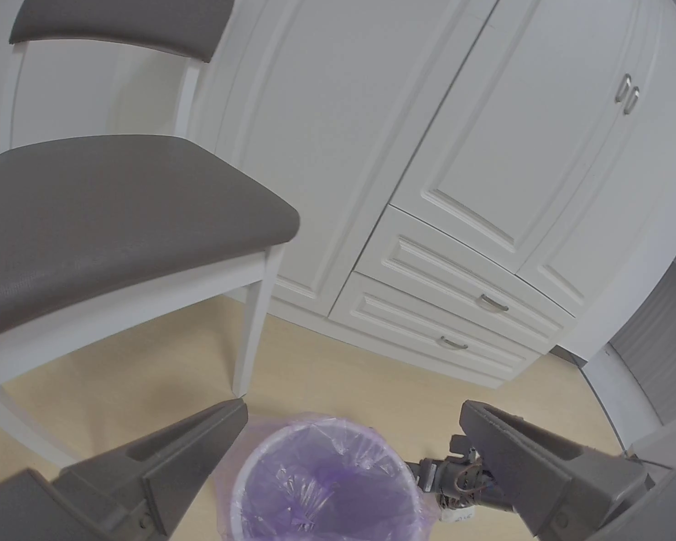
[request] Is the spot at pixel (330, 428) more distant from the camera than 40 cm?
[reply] no
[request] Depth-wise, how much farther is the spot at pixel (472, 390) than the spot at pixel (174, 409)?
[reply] approx. 38.2 cm
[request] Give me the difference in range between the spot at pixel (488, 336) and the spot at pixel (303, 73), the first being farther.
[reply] approx. 26.5 cm
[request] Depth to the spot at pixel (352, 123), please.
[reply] approx. 42.5 cm
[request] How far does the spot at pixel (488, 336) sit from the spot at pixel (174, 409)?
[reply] approx. 86.5 cm
